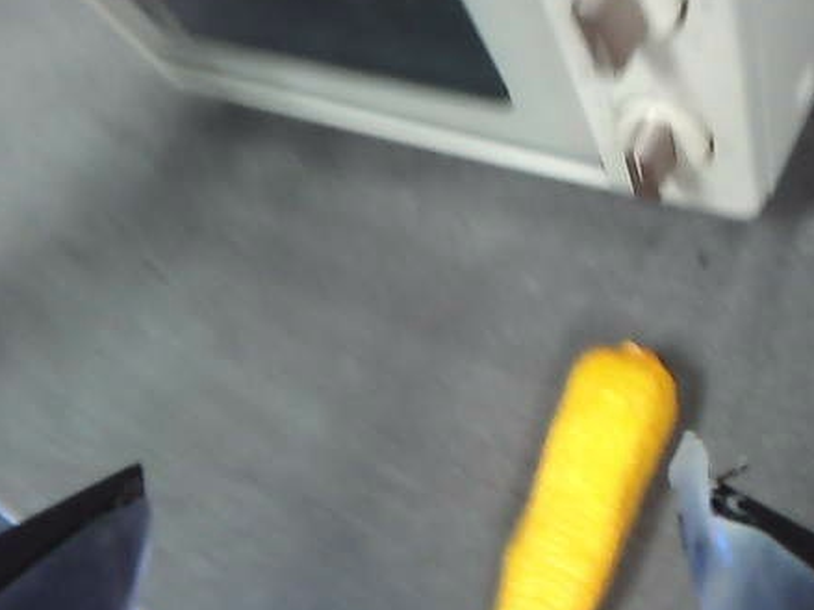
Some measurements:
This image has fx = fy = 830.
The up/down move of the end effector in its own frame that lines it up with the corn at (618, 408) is 8 centimetres down.
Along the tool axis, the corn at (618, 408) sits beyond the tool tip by 18 centimetres.
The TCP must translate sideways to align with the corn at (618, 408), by 8 centimetres to the right.
